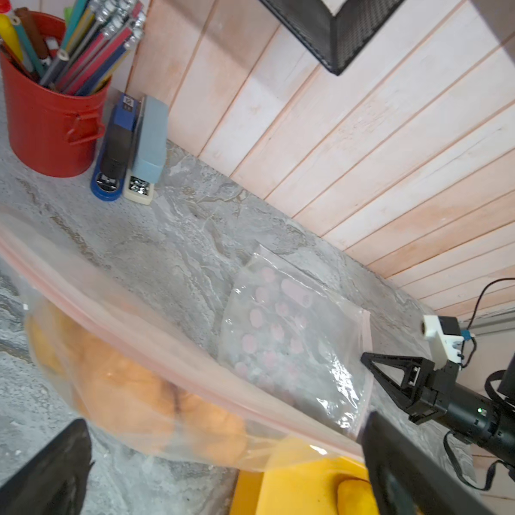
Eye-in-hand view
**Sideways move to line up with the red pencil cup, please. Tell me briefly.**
163 millimeters left.

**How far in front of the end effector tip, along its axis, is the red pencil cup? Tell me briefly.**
241 millimeters or so.

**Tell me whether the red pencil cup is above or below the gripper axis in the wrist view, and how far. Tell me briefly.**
You need 76 millimeters up.

